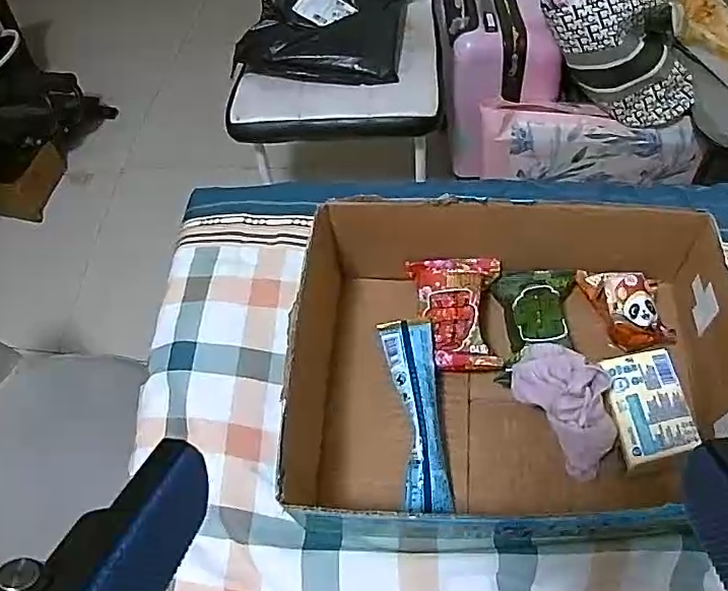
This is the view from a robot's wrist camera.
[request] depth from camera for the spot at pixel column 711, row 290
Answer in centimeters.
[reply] 46.9 centimeters
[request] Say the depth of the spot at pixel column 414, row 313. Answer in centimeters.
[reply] 56.9 centimeters
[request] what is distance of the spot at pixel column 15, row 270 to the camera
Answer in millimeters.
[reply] 1625 millimeters
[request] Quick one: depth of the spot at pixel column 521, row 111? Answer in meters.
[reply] 1.213 meters
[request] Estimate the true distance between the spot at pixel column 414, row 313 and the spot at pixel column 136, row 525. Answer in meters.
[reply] 0.487 meters
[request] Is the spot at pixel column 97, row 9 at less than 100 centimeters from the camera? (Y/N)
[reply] N
